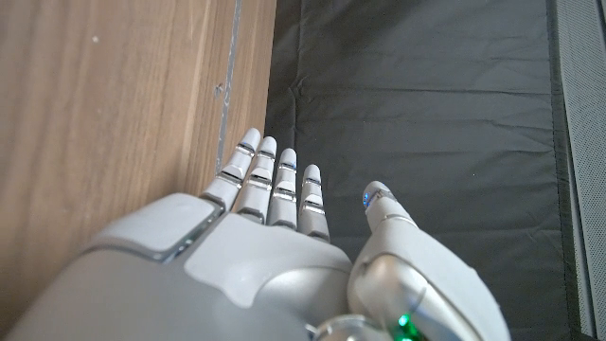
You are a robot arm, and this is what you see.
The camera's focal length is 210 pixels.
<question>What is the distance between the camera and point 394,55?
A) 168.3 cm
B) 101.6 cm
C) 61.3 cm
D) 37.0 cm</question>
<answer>C</answer>
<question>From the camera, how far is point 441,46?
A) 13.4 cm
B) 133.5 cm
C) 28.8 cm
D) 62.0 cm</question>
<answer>D</answer>
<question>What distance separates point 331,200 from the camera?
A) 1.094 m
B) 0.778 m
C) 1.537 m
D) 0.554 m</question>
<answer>D</answer>
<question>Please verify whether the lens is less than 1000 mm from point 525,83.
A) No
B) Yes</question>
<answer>B</answer>
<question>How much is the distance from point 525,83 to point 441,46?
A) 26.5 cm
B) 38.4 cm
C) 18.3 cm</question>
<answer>A</answer>
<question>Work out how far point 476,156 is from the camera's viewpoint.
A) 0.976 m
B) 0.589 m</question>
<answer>B</answer>
